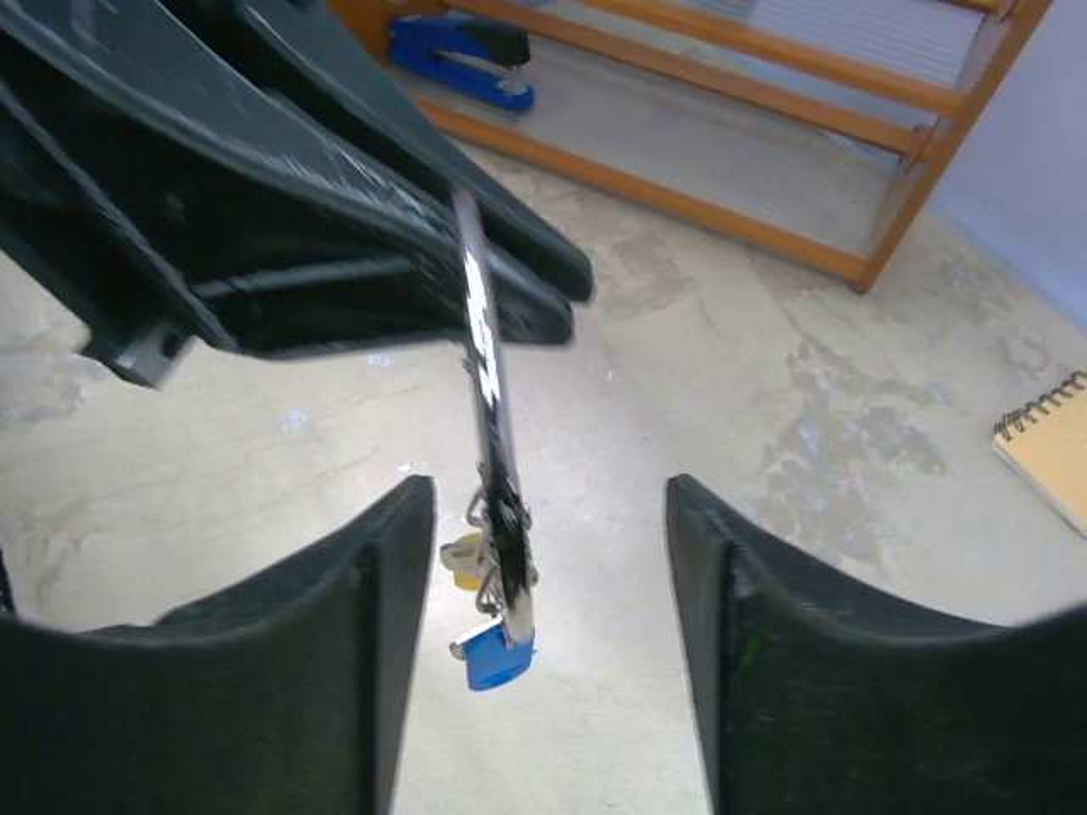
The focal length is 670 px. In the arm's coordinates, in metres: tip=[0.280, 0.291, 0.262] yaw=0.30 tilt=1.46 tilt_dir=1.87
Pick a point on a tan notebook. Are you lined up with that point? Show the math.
Tan notebook: pixel (1040, 437)
Spot straight below the gripper: (542, 693)
Gap right in the picture ~ 0.325 m
Gap up in the picture ~ 0.155 m
Picture right, in the arm's axes = (cos(yaw), sin(yaw)) = (cos(0.30), sin(0.30)) = (0.955, 0.296)
Picture up, in the arm's axes = (-sin(yaw), cos(yaw)) = (-0.296, 0.955)
Move = gap right * picture right + gap up * picture up = 0.325 * (0.955, 0.296) + 0.155 * (-0.296, 0.955) = (0.264, 0.244) m
Target = tip + move = (0.280, 0.291) + (0.264, 0.244) = (0.544, 0.535) m
Length of the move = sqrt(0.264**2 + 0.244**2) = 0.359 m
Lined up (within 0.02 m)? 0.359 >= 0.02, so no
